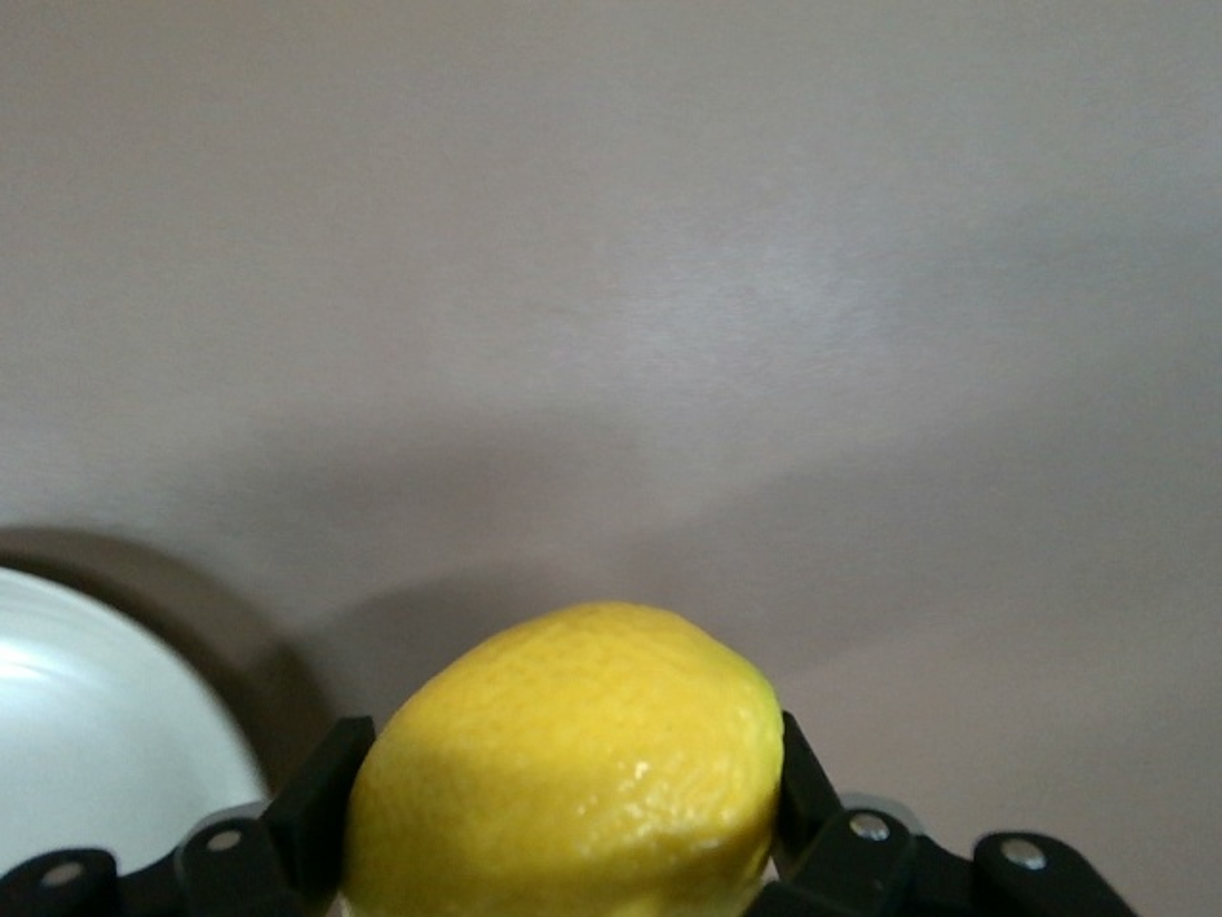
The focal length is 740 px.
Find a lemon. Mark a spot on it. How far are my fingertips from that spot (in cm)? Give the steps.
Where the fingertips would meet: pixel (567, 730), depth ≈ 16.4 cm
Lemon: pixel (587, 768), depth ≈ 11.5 cm
Ahead = object depth − fingertip depth = 11.5 − 16.4 = -4.9 cm
Right of the fingertips ≈ 0.6 cm
Down from the fingertips ≈ -1.2 cm
Straight-line distance = √(ahead² + right² + down²) = √((-4.9)² + 0.6² + (-1.2)²) = 5.1 cm
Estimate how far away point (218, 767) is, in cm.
22.1
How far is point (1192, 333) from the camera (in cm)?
25.2
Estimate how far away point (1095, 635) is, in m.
0.257
